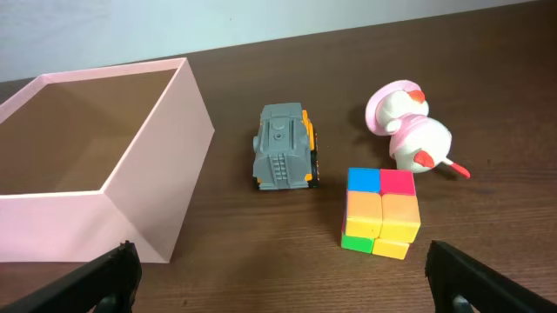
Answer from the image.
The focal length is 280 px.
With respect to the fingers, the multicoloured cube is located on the right.
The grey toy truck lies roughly 14.7 cm from the fingertips.
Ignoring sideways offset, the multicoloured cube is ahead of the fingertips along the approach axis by 9.2 cm.
